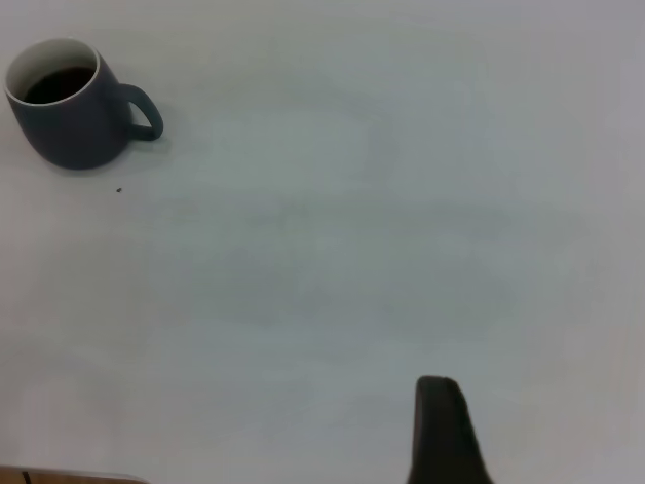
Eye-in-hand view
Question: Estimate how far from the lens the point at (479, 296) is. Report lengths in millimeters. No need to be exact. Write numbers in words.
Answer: five hundred thirteen millimetres

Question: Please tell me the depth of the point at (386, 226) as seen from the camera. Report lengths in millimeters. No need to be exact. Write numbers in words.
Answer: five hundred forty-seven millimetres

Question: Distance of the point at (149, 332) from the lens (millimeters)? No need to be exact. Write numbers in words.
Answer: four hundred ninety-six millimetres

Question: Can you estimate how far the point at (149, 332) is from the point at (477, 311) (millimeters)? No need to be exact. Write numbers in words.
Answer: two hundred sixty-three millimetres

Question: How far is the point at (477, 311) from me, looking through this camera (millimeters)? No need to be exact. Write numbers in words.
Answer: five hundred six millimetres

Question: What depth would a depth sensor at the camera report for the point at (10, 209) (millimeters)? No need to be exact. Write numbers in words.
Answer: five hundred fifty-four millimetres

